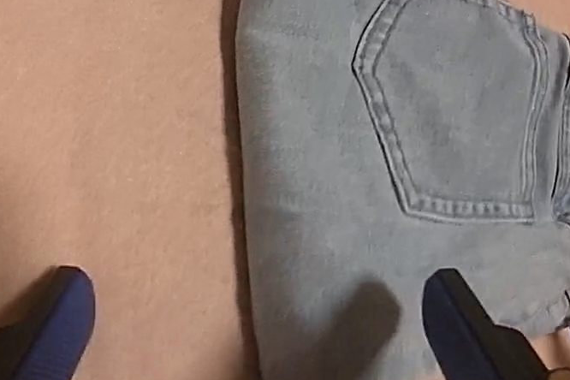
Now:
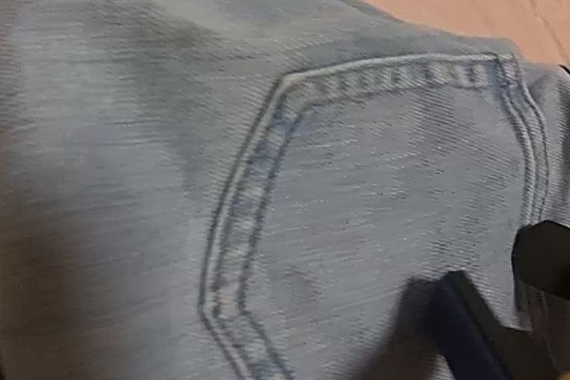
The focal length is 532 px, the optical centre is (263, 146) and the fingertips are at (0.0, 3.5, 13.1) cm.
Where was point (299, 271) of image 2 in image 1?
[406, 67]
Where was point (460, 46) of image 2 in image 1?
out of view
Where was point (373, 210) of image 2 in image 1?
[449, 56]
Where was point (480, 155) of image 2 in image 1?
[509, 49]
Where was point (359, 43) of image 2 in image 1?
out of view
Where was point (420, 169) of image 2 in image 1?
[475, 43]
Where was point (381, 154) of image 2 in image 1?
[455, 28]
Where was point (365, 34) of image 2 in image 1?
out of view
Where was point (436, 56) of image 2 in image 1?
out of view
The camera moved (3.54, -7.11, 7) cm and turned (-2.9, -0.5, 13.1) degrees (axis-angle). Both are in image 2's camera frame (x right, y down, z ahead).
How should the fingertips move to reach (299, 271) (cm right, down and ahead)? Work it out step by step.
Same point in image 1: (406, 67)
Lens distortion: small
Corrected for the turn = (406, 67) rotated by (2.9, 0.5, -13.1) degrees = (387, 8)
Shift in y = 8 - 271 = -263 px
Pixels from centre = 8 - 146 = -138 px
Depth = (focal length * move down - pixels from centre * move ahead) / shift = (532 * (-7.11) - (-138) * 7) / (-263) = (-3782.52 - (-966)) / (-263) = -2816.52 / (-263) = 10.7 cm
Right of the camera = (x - centre x) * depth / focal length = (299 - 263) * 10.7 / 532 = 0.7 cm
Down from the camera = (y - centre y) * depth / focal length = (271 - 146) * 10.7 / 532 = 2.5 cm
Offset = (right, down, depth) - fingertips = (0.7, 2.5, 10.7) - (0.0, 3.5, 13.1) = (0.7, -1.0, -2.4) cm
Between the fingers? maybe
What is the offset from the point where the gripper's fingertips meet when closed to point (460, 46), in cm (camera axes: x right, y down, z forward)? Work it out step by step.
Same point in image 1: out of view, so can't triangulate
Depth ~ 12.9 cm
Right of the camera ~ 5.1 cm
Down from the camera ~ -2.6 cm
Offset = (right, down, depth) - fingertips = (5.1, -2.6, 12.9) - (0.0, 3.5, 13.1) = (5.1, -6.1, -0.2) cm
Between the fingers? no
